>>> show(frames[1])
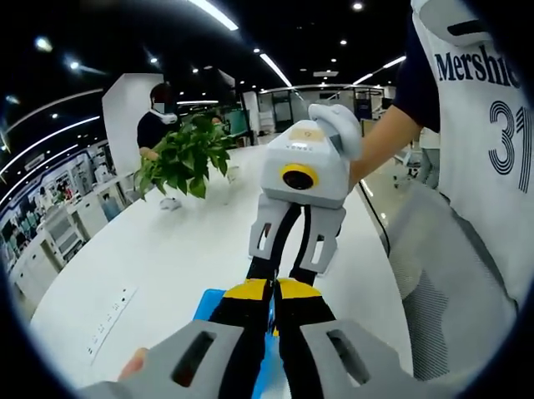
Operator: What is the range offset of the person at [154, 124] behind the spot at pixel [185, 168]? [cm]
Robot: roughly 57.1 cm
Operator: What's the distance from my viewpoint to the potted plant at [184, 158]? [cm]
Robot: roughly 48.3 cm
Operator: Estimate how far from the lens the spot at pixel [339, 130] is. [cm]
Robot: roughly 12.5 cm
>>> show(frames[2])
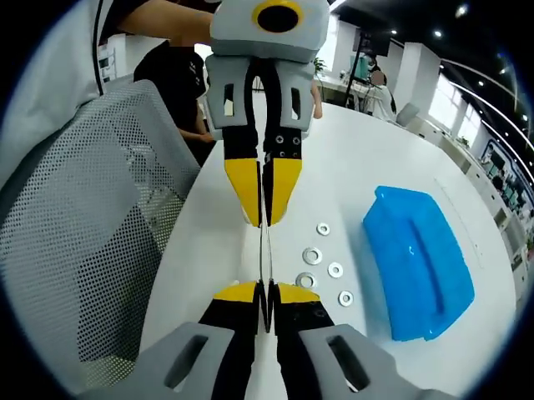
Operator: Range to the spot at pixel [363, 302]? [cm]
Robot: roughly 13.1 cm
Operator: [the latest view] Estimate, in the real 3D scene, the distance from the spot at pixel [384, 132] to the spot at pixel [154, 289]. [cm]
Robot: roughly 71.8 cm
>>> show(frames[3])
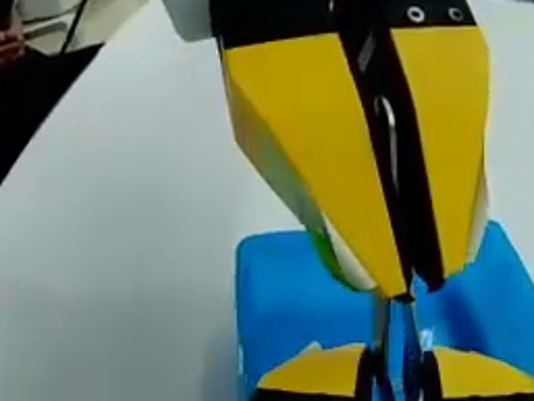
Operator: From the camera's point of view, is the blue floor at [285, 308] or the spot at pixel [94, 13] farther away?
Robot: the spot at pixel [94, 13]
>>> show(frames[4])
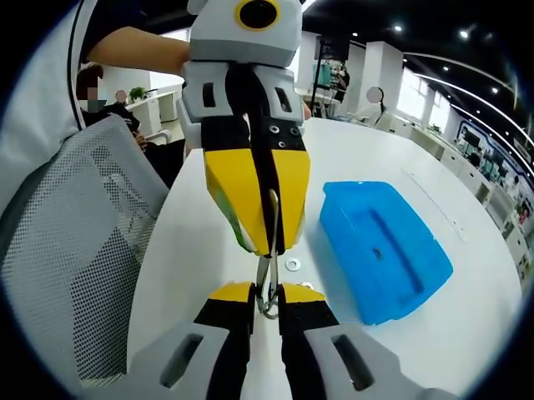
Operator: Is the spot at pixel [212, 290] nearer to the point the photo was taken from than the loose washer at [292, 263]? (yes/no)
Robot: yes
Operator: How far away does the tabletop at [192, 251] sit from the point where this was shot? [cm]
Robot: roughly 17.8 cm
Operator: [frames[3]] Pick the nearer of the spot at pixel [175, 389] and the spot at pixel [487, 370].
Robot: the spot at pixel [487, 370]
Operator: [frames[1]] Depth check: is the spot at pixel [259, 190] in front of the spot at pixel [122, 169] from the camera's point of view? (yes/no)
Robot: yes
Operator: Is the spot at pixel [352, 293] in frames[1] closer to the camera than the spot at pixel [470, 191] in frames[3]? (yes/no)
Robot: no
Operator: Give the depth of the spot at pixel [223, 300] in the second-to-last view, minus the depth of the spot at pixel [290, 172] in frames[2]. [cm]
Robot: 11.6 cm
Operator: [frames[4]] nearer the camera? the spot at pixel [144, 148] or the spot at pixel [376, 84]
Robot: the spot at pixel [144, 148]
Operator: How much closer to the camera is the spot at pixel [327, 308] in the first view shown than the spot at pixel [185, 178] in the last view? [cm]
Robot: 21.6 cm
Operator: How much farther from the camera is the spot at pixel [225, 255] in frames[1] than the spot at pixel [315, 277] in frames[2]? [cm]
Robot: 25.6 cm
